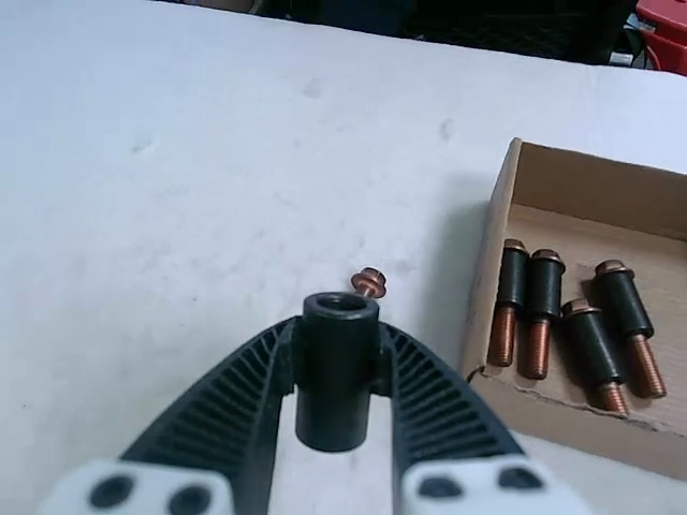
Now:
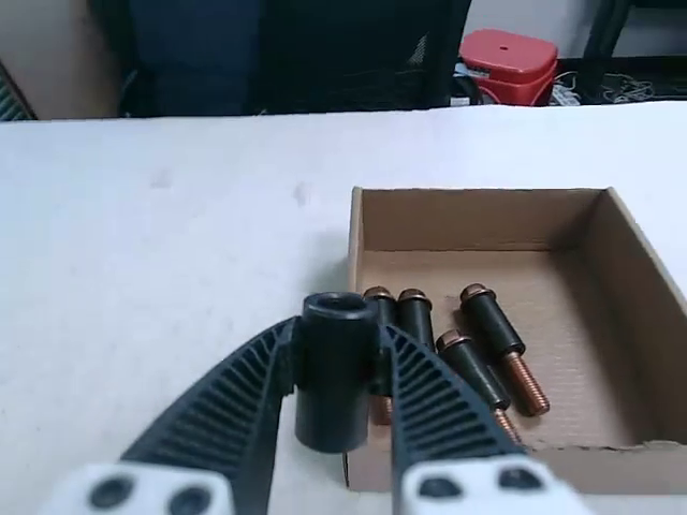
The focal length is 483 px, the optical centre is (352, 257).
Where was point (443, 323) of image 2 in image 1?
[571, 290]
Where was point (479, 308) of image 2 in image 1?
[613, 284]
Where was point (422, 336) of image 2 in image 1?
[550, 298]
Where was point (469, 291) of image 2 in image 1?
[607, 266]
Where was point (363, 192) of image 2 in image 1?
[522, 145]
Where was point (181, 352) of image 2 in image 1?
[322, 258]
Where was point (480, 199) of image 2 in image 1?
[645, 175]
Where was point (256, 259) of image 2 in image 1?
[396, 187]
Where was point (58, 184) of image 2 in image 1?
[223, 76]
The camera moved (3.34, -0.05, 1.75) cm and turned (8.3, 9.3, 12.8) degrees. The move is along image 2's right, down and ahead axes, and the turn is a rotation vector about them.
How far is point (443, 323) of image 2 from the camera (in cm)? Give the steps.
In image 1: (571, 290)
Lens distortion: small
With the camera's turn undone = (571, 290) rotated by (-8.3, -9.3, -12.8) degrees = (494, 318)
Disparity in x = 494 - 443 = 51 px
Pixels from centre = 494 - 352 = 142 px
Depth = (focal length * move right - pixels from centre * move ahead) / disparity = (483 * 3.34 - 142 * 1.75) / 51 = (1613.22 - 248.5) / 51 = 1364.72 / 51 = 26.8 cm
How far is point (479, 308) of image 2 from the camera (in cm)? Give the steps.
In image 1: (613, 284)
Lens distortion: small
With the camera's turn undone = (613, 284) rotated by (-8.3, -9.3, -12.8) degrees = (529, 303)
Disparity in x = 529 - 479 = 50 px
Pixels from centre = 529 - 352 = 177 px
Depth = (focal length * move right - pixels from centre * move ahead) / disparity = (483 * 3.34 - 177 * 1.75) / 50 = (1613.22 - 309.75) / 50 = 1303.47 / 50 = 26.1 cm
